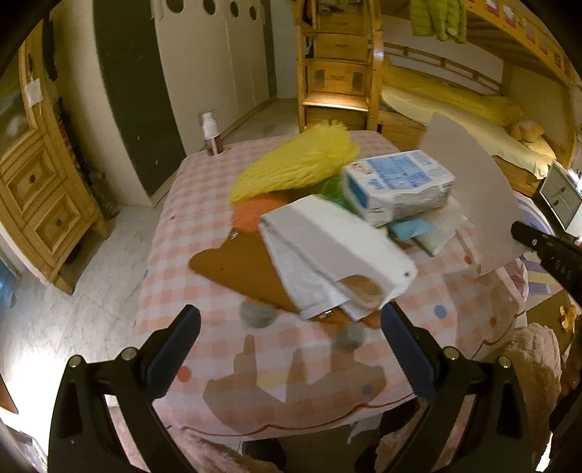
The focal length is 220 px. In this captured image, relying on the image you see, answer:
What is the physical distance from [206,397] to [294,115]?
2.075 metres

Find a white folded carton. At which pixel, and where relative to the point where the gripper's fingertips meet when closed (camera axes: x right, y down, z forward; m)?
(338,247), offset (0.038, -0.033, 0.039)

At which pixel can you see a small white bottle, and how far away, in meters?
(210,131), 0.357 meters

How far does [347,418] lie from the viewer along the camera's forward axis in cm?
12.9

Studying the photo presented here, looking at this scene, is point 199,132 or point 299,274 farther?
point 199,132

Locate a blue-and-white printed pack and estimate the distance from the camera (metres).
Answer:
(397,186), 0.182 metres

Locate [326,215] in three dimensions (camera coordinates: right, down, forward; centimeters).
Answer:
(3.2, -2.6, 19.2)

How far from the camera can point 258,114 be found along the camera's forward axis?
6.177 feet

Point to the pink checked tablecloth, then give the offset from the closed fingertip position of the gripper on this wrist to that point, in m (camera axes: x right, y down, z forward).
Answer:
[171, 226], offset (-0.159, -0.062, 0.139)

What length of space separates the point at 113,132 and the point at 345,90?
1.453 m

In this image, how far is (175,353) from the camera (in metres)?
0.079

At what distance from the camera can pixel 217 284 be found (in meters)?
0.207

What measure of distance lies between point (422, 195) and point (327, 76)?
1.562m

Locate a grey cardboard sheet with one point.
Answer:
(473,189)

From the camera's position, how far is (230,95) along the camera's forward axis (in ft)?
4.638

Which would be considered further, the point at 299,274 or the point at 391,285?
the point at 299,274

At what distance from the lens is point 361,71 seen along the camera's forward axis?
113.5 centimetres

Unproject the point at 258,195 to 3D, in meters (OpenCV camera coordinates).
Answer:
(-0.036, -0.057, 0.245)

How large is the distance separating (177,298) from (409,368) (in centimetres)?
20.4

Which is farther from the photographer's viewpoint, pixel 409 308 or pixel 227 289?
pixel 227 289

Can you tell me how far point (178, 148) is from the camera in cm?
106.8

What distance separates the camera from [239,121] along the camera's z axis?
1.659 m
